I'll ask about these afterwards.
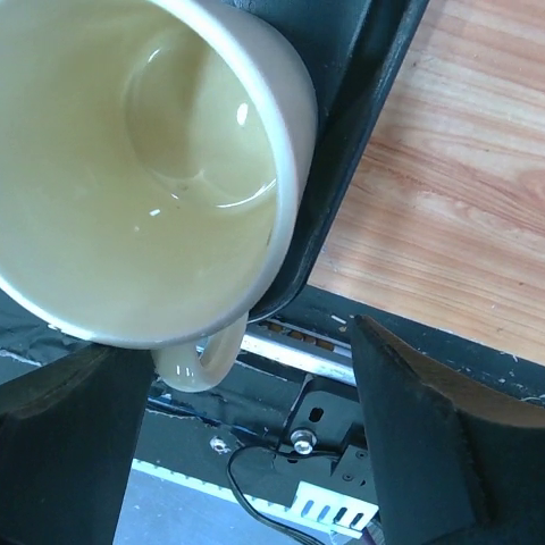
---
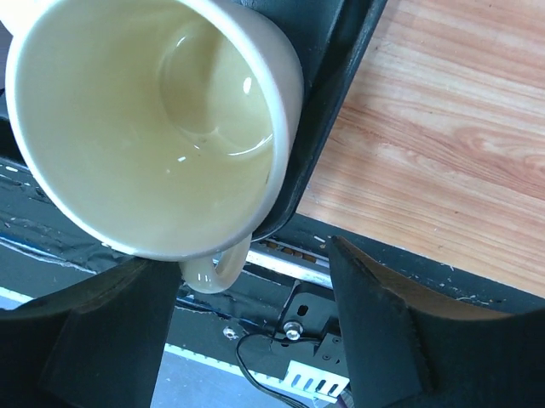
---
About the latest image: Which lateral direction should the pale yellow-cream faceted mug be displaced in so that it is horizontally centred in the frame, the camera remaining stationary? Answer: Right.
